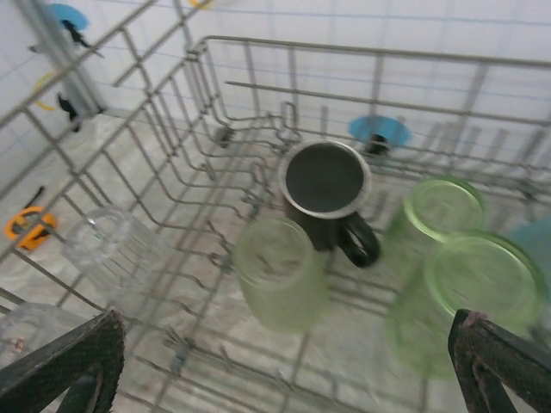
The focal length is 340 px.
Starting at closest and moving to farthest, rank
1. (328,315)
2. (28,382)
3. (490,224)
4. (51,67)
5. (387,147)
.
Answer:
(28,382), (328,315), (490,224), (387,147), (51,67)

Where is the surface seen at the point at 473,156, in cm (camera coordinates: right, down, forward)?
(26.5, -6.9, 45.5)

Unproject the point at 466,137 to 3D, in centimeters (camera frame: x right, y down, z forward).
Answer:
(24.8, -9.2, 44.3)

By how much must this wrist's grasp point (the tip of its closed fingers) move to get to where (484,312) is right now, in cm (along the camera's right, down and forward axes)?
(11.1, 2.3, 8.8)

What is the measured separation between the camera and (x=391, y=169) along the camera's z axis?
48.1 cm

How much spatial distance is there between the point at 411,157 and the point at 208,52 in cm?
33.8

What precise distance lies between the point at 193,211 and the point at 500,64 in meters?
0.413

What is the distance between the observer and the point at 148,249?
13.06 inches

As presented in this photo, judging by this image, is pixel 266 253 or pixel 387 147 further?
pixel 387 147

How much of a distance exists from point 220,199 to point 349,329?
24.4 centimetres

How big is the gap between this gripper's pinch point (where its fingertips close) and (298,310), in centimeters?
18.5

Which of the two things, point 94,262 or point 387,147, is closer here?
point 94,262

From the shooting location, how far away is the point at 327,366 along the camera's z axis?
1.090 feet

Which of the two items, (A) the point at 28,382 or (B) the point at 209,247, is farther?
(B) the point at 209,247

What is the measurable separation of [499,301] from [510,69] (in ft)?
0.995

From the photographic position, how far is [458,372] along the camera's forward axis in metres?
0.090

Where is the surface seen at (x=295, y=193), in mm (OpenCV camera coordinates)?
(15, -12, 296)

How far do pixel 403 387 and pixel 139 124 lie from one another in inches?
22.87

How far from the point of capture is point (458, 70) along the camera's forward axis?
38.8cm

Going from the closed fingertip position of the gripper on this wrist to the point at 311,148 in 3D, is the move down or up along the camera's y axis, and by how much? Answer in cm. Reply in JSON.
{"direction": "up", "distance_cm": 8.9}

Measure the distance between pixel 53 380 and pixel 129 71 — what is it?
1.062 feet

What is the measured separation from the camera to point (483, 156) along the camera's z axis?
44.9 cm

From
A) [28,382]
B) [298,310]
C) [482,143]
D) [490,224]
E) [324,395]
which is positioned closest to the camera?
[28,382]

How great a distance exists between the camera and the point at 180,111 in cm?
62.2

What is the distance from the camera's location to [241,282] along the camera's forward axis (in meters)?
0.251

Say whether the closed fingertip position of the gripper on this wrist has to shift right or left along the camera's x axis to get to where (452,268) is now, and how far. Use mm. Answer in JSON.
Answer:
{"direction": "right", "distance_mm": 101}

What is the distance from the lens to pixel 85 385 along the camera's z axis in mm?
83
